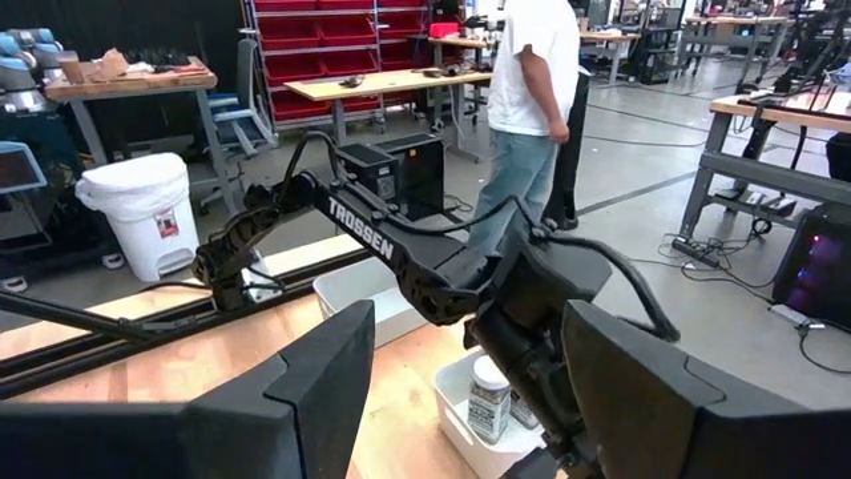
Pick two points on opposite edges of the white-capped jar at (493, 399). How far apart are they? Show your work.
True size ≈ 5.2 cm
Opposite edges: (468, 398), (511, 401)
Size in the image = √((511 - 468)² + (401 - 398)²) = 43 px
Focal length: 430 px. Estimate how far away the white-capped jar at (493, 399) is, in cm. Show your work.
Distance from the camera = focal length · true size / size in the image = 430 · 5.2 / 43 = 52.0 cm
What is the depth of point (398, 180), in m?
2.593
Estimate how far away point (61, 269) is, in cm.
240.0
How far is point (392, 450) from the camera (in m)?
0.540
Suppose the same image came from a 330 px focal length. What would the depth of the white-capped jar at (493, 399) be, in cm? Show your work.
Distance from the camera = focal length · true size / size in the image = 330 · 5.2 / 43 = 39.9 cm
